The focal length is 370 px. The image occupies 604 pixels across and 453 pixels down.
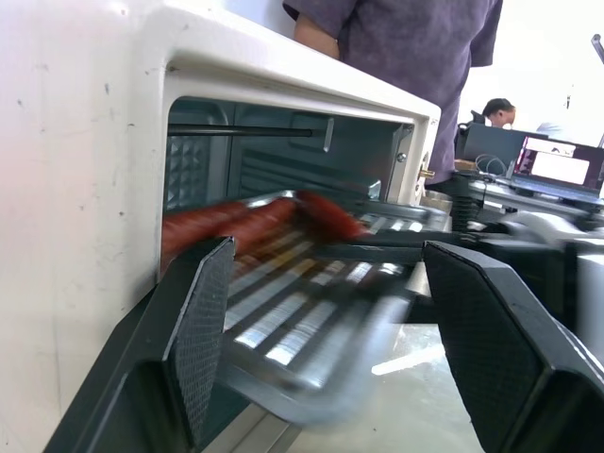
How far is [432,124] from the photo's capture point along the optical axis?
13.86 inches

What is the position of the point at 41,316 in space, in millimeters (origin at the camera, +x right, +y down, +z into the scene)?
(-66, 23, 94)

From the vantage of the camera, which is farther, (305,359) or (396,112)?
(396,112)

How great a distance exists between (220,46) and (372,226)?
20.5 cm

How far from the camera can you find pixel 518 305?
0.07 m

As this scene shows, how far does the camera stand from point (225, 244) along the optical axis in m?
0.10

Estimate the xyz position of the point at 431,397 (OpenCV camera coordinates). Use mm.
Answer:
(97, 128, 277)

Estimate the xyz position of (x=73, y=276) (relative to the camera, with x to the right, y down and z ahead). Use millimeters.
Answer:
(-54, 12, 87)

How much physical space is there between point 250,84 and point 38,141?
0.06 meters

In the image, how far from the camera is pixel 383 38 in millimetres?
775

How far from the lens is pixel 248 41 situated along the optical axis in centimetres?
9.8

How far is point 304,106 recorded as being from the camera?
15.1 centimetres

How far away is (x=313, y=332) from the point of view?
143mm

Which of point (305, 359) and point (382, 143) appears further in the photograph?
point (382, 143)

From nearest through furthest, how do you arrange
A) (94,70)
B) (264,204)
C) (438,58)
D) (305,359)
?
(94,70) → (305,359) → (264,204) → (438,58)

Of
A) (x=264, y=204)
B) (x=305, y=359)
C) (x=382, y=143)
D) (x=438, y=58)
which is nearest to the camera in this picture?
(x=305, y=359)

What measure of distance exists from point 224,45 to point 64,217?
5.5cm

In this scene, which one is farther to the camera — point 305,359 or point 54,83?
point 305,359

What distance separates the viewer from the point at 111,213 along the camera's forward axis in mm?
82

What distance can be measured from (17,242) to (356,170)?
11.78 inches

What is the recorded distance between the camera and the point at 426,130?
0.33 meters

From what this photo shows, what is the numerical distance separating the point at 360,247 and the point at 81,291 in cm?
14.8

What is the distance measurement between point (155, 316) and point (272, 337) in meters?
0.07
